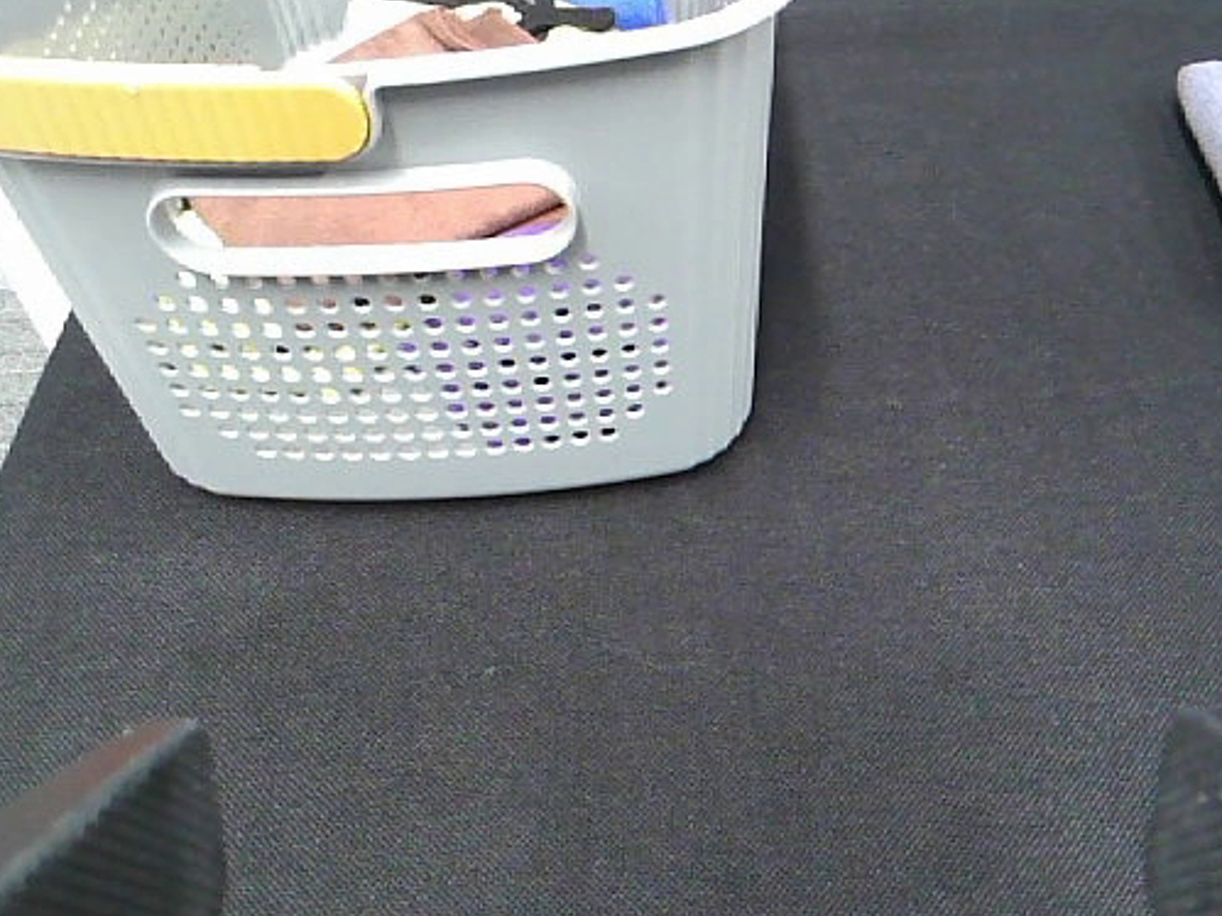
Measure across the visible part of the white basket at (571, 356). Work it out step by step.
True size ≈ 20.9 cm
Edges: (25, 222), (760, 222)
Size in pixels = 760 - 25 = 735 px
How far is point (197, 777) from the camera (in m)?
0.109
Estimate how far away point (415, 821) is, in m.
0.371
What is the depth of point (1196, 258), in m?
0.519
